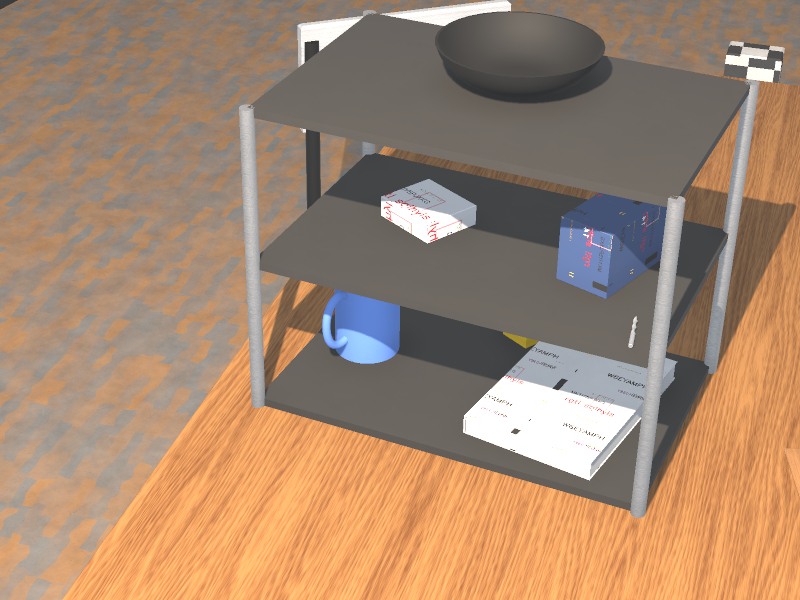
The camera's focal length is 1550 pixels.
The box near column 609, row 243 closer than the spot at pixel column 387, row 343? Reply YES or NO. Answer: YES.
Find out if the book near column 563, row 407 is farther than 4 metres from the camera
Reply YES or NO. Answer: NO.
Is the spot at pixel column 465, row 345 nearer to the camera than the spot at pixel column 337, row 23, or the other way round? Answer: spot at pixel column 465, row 345
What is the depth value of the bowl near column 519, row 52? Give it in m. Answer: 1.74
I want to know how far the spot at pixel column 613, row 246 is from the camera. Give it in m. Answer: 1.64
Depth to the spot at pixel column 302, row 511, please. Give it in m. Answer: 1.67
